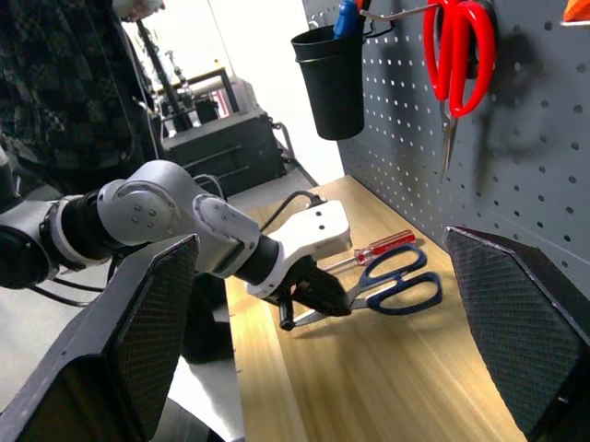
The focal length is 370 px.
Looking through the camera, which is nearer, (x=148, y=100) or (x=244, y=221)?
(x=244, y=221)

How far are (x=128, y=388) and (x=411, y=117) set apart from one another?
41.6cm

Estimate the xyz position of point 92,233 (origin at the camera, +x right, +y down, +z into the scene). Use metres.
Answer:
(-0.168, 0.011, 0.309)

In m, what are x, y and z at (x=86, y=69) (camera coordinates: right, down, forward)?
(-0.463, -0.345, 0.821)

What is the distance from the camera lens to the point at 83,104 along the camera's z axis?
834 mm

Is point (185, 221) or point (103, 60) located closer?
point (185, 221)

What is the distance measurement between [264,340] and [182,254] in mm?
356

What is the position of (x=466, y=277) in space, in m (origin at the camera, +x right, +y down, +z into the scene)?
(0.046, 0.015, 0.094)

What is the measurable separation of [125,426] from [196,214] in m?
0.249

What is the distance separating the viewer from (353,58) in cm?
39.2

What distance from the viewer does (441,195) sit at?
16.67 inches

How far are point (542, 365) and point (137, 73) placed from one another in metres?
0.999

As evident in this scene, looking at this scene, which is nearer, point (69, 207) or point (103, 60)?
point (69, 207)

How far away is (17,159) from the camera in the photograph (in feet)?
2.840

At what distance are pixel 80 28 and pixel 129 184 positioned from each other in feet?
2.400

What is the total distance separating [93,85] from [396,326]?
0.843m

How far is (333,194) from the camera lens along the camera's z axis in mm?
698

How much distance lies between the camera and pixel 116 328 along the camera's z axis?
60 millimetres

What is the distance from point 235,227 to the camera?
327 millimetres

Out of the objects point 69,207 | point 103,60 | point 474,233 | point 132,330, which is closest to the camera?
point 132,330

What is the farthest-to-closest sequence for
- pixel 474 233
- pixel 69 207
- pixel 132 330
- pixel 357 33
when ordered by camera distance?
pixel 357 33, pixel 69 207, pixel 474 233, pixel 132 330

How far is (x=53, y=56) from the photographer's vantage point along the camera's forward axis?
78.6 cm

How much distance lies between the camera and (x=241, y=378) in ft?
1.268
